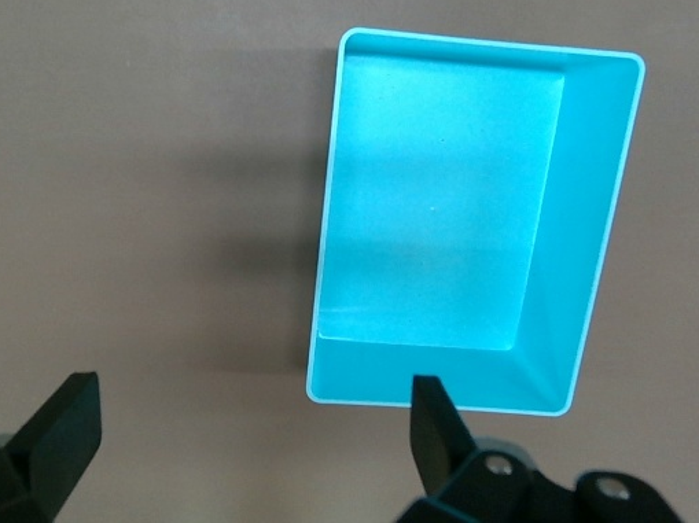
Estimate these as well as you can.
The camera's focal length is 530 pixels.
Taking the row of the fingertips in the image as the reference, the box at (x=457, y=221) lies above it.
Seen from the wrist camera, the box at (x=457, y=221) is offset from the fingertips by 7 inches right.
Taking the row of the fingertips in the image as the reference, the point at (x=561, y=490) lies below it.
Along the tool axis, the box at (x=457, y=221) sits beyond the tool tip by 15 inches.
